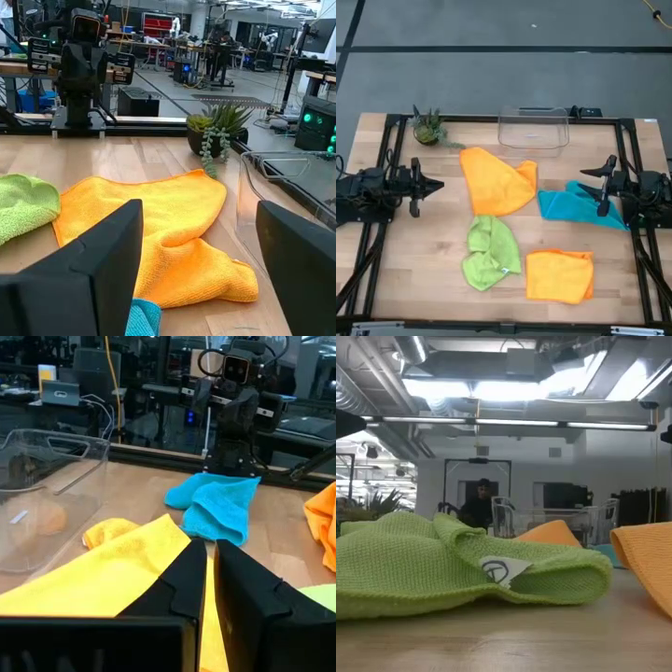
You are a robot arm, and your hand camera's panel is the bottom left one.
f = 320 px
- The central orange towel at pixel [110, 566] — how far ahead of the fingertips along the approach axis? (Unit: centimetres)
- 21.8 centimetres
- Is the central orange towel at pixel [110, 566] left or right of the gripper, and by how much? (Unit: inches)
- 3.6 inches left
